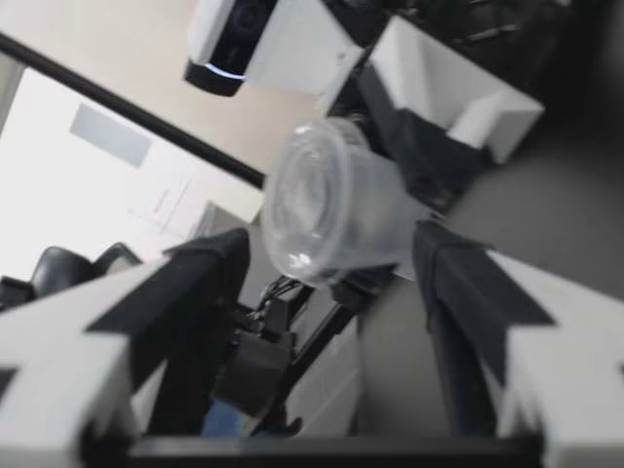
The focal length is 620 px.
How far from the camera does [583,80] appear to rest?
52.6cm

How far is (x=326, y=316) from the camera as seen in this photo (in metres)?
0.79

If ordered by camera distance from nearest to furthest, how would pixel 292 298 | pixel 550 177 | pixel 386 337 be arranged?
pixel 550 177 → pixel 386 337 → pixel 292 298

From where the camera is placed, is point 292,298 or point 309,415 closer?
point 309,415

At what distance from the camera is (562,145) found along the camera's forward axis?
0.50 m

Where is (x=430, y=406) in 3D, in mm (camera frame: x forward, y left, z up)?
(490, -96, -129)

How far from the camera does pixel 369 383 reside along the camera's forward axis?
2.018 ft

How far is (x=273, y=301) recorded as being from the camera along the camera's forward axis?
0.99m

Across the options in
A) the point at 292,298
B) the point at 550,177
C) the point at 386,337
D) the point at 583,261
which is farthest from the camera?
the point at 292,298

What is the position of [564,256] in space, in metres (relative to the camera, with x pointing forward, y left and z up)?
(0.427, -0.176, -0.010)

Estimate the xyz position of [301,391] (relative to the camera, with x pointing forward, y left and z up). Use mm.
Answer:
(792, 9, -189)

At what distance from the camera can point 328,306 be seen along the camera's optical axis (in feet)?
2.83

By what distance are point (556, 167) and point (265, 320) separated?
1.769 feet

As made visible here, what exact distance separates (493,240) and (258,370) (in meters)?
0.39

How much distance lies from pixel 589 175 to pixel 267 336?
0.56 metres

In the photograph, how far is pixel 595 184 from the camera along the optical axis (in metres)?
0.43

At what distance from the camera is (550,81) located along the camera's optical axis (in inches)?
23.00

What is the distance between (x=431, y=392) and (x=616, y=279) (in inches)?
7.22

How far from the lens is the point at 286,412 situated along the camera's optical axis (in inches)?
31.64

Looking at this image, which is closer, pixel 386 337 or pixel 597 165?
pixel 597 165

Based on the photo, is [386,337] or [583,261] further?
[386,337]

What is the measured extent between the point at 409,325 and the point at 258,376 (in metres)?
0.27

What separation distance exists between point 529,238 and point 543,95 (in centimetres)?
17.7
